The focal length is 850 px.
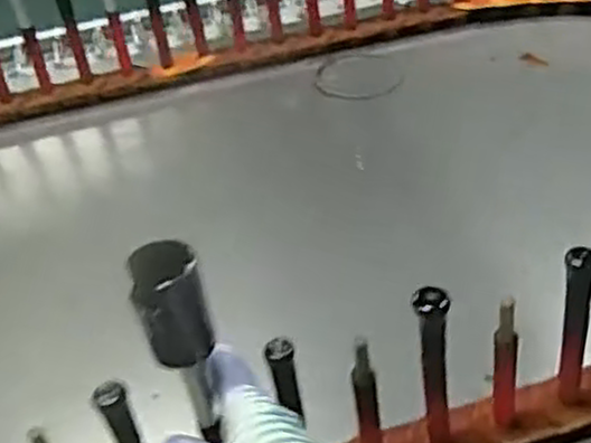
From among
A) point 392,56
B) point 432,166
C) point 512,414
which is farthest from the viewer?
point 392,56

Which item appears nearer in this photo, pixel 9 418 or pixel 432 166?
pixel 432 166

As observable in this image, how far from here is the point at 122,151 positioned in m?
1.128

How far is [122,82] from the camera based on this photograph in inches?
43.03

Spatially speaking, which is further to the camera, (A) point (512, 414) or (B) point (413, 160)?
(B) point (413, 160)

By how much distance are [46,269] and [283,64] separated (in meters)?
0.418

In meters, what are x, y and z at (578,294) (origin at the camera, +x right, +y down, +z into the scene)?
(0.192, 0.050, 0.571)

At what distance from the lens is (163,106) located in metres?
1.121

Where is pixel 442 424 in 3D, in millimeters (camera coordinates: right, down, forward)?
(106, 145, 610)

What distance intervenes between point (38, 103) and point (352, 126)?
0.404m

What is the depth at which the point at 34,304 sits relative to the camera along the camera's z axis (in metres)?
1.138

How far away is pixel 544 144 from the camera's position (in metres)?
0.974

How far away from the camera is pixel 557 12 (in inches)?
47.34

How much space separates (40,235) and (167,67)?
280mm

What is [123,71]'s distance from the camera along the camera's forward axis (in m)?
1.091

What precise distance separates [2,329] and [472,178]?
64.0 centimetres

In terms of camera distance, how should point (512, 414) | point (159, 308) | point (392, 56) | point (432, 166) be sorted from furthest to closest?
point (392, 56)
point (432, 166)
point (512, 414)
point (159, 308)

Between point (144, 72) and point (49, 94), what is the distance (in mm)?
124

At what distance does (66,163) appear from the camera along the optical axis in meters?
1.132

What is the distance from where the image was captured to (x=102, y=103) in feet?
3.621

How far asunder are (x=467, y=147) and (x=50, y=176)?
21.41 inches

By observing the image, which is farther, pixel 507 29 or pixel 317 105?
pixel 507 29

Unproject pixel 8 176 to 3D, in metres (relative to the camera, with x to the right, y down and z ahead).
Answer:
(-0.373, -0.059, 1.114)
